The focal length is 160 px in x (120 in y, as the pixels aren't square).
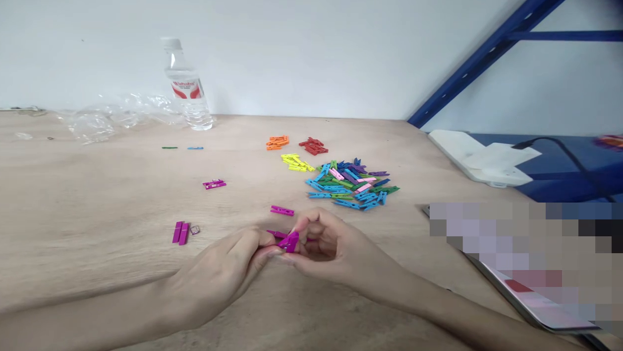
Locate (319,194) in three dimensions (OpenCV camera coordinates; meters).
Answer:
(0.010, 0.042, 0.283)

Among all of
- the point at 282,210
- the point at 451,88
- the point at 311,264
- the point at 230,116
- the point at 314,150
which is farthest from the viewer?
the point at 451,88

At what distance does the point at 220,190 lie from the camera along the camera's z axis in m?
0.24

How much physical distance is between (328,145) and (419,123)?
1.312 feet

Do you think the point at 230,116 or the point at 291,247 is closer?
the point at 291,247

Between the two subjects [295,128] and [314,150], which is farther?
[295,128]

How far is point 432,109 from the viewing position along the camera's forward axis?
60.0cm

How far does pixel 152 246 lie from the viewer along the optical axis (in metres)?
0.16

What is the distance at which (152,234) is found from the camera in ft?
0.54

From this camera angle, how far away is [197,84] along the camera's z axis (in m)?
0.27

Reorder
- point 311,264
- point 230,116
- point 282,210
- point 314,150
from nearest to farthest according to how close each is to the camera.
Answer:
point 311,264 → point 282,210 → point 314,150 → point 230,116

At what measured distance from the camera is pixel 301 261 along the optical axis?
15.3cm

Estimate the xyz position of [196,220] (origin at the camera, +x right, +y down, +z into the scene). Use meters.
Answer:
(-0.164, 0.089, 0.196)

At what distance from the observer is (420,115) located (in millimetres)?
616

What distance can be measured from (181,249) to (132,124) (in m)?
0.42

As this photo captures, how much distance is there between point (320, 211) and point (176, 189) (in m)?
0.24

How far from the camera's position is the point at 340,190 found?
0.30m

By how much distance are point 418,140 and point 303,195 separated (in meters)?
0.42

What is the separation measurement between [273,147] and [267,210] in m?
0.20

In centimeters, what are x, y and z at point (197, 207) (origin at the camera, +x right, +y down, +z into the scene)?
(-17.4, 6.8, 20.8)

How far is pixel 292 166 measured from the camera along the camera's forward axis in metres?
0.33

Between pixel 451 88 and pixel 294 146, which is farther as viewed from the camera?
pixel 451 88

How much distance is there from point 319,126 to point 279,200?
0.34m
